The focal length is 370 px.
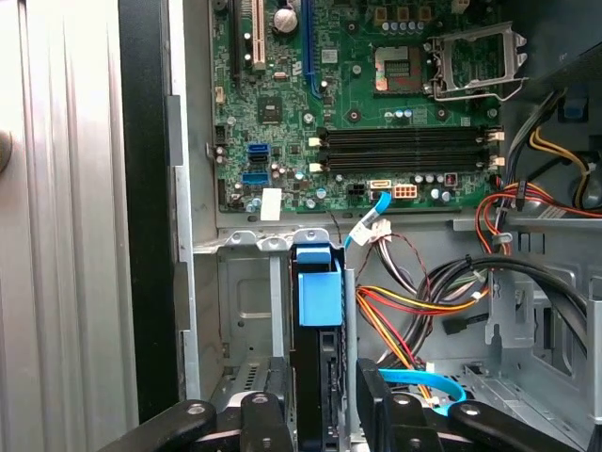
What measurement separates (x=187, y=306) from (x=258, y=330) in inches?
6.86

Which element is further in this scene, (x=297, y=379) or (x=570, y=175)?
(x=570, y=175)

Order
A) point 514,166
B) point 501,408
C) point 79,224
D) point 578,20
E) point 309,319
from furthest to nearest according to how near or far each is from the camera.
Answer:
point 79,224 > point 514,166 > point 501,408 > point 578,20 > point 309,319

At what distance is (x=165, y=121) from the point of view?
0.16 meters

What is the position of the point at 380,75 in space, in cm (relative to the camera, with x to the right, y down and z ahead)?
(6.7, -13.1, 31.3)

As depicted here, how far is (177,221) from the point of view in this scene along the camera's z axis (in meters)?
0.17

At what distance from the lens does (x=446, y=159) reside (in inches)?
12.26

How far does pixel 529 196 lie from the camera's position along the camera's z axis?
281 millimetres

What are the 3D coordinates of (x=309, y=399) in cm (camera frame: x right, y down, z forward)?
(0.4, 8.5, 18.8)

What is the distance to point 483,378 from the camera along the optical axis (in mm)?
320

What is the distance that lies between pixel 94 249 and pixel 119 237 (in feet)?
0.09

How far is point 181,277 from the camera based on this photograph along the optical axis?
6.70 inches

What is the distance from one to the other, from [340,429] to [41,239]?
31.3cm

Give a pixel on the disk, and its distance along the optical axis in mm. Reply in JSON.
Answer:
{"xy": [317, 295], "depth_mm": 181}

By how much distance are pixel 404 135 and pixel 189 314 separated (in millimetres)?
230

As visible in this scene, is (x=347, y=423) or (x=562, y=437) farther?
(x=562, y=437)

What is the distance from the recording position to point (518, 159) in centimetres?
31.0

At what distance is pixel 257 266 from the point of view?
1.099ft
